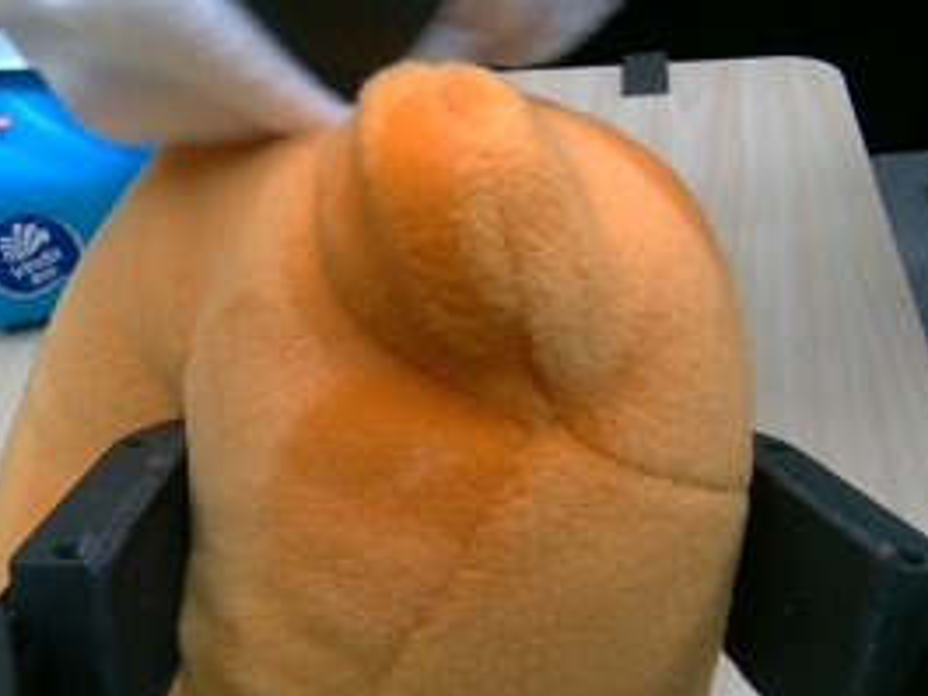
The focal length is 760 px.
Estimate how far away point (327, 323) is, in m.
0.070
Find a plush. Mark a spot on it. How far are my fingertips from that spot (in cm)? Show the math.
Where the fingertips would meet: at (442, 470), depth ≈ 11.4 cm
Plush: at (407, 288), depth ≈ 6.5 cm
Ahead = object depth - fingertip depth = 6.5 - 11.4 = -4.9 cm
Right of the fingertips ≈ -0.7 cm
Down from the fingertips ≈ -1.9 cm
Straight-line distance = √(ahead² + right² + down²) = √((-4.9)² + (-0.7)² + (-1.9)²) = 5.3 cm
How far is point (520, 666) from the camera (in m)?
0.069
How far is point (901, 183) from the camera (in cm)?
136.7
